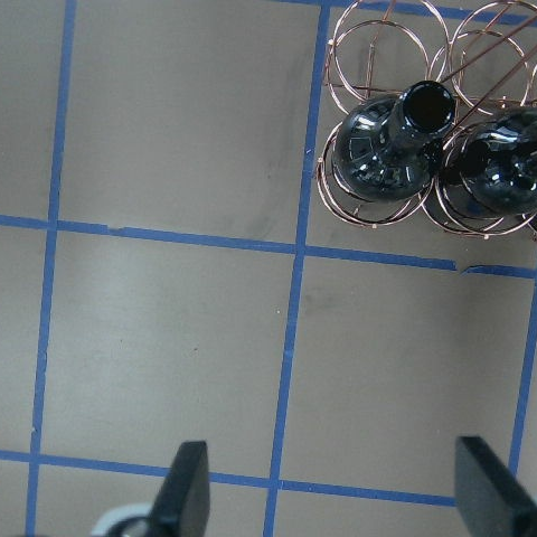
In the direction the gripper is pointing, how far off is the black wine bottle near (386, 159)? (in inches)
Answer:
6.9 inches
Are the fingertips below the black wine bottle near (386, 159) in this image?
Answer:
yes
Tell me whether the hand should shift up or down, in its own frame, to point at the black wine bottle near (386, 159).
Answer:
up
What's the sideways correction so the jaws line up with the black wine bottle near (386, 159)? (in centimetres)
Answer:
4.7 centimetres right
